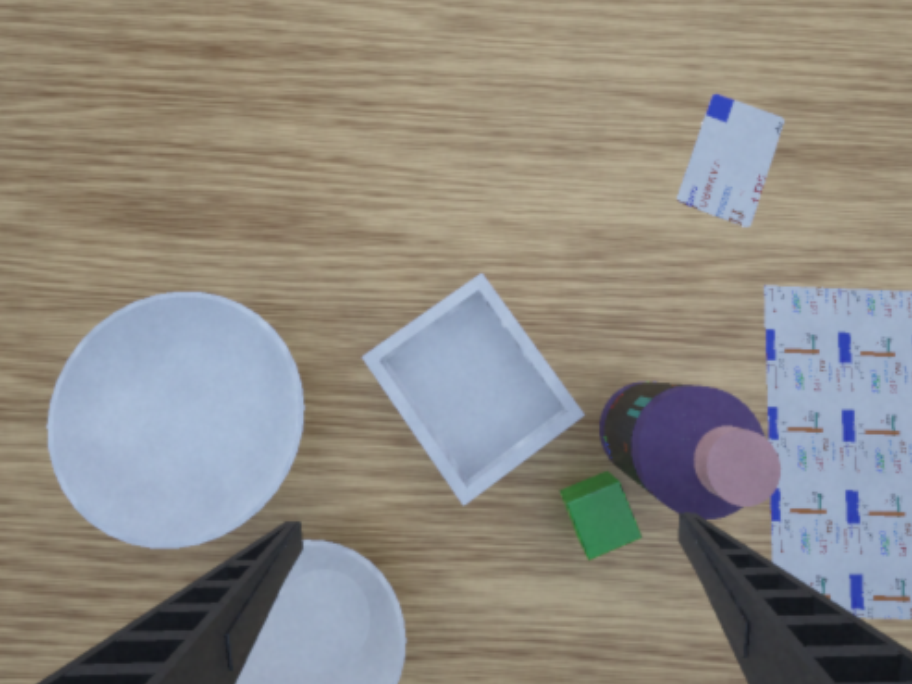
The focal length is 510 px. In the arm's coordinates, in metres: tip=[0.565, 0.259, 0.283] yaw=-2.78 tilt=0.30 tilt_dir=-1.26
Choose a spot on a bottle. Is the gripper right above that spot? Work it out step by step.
Bottle: pixel (690, 448)
Where the gripper would land: (491, 433)
Gap right in the image ≈ 0.086 m
Gap up in the image ≈ 0.005 m, after correcting for the viewing angle (in raw pixels, the point is below the landing spot)
Image right, in the arm's axes = (cos(yaw), sin(yaw)) = (cos(-2.78), sin(-2.78)) = (-0.935, -0.354)
Image up, in the arm's axes = (-sin(yaw), cos(yaw)) = (0.354, -0.935)
Move = gap right · image right + gap up · image up = 0.086 · (-0.935, -0.354) + 0.005 · (0.354, -0.935) = (-0.079, -0.035) m
Target = tip + move = (0.565, 0.259) + (-0.079, -0.035) = (0.486, 0.224) m
Length of the move = √((-0.079)² + (-0.035)²) = 0.086 m
Lined up (within 0.02 m)? 0.086 ≥ 0.02, so no
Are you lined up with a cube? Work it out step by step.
Cube: pixel (600, 514)
Where the gripper would land: (491, 433)
Gap right in the image ≈ 0.062 m
Gap up in the image ≈ -0.044 m
Image right, in the arm's axes = (cos(yaw), sin(yaw)) = (cos(-2.78), sin(-2.78)) = (-0.935, -0.354)
Image up, in the arm's axes = (-sin(yaw), cos(yaw)) = (0.354, -0.935)
Move = gap right · image right + gap up · image up = 0.062 · (-0.935, -0.354) + (-0.044) · (0.354, -0.935) = (-0.074, 0.019) m
Target = tip + move = (0.565, 0.259) + (-0.074, 0.019) = (0.491, 0.278) m
Length of the move = √((-0.074)² + 0.019²) = 0.076 m
Lined up (within 0.02 m)? 0.076 ≥ 0.02, so no
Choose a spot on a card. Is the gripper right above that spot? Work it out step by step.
Card: pixel (731, 159)
Where the gripper would land: (491, 433)
Gap right in the image ≈ 0.171 m
Gap up in the image ≈ 0.183 m
Image right, in the arm's axes = (cos(yaw), sin(yaw)) = (cos(-2.78), sin(-2.78)) = (-0.935, -0.354)
Image up, in the arm's axes = (-sin(yaw), cos(yaw)) = (0.354, -0.935)
Move = gap right · image right + gap up · image up = 0.171 · (-0.935, -0.354) + 0.183 · (0.354, -0.935) = (-0.095, -0.232) m
Target = tip + move = (0.565, 0.259) + (-0.095, -0.232) = (0.470, 0.027) m
Length of the move = √((-0.095)² + (-0.232)²) = 0.251 m
Lined up (within 0.02 m)? 0.251 ≥ 0.02, so no
